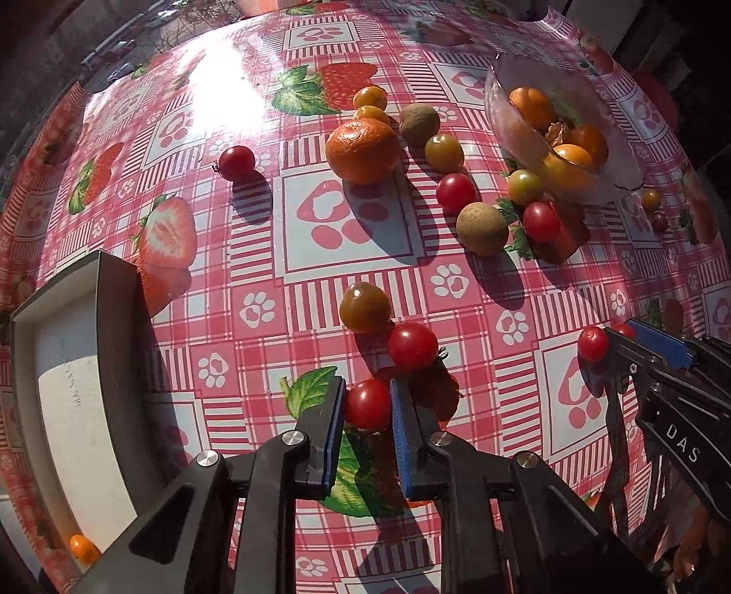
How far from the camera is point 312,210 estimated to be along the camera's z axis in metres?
0.14

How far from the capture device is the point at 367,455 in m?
0.12

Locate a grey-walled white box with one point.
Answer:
[68,347]

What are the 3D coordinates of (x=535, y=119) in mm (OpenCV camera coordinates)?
(114, -132, 134)

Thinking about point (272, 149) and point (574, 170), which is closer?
point (574, 170)

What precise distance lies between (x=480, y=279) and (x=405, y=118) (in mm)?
104

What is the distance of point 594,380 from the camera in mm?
129

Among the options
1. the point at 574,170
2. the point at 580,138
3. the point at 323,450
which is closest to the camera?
the point at 323,450

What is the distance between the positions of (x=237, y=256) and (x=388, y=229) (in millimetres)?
83

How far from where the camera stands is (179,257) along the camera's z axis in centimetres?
14.0

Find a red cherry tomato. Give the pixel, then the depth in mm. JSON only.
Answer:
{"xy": [368, 403], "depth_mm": 111}

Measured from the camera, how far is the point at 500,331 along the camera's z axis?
134mm

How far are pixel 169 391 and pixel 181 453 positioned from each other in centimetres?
3.7

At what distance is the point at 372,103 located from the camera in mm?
143

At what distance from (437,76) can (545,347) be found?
8.82 inches

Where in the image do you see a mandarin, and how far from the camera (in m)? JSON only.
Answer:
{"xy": [361, 151], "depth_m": 0.119}

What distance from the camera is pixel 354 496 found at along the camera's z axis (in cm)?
11.9

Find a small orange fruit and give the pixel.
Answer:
(84, 548)

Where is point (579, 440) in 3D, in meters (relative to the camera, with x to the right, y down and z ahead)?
(0.128, 0.078, 0.123)

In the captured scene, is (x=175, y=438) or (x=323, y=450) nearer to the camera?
(x=323, y=450)

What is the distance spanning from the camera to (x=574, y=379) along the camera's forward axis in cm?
13.0
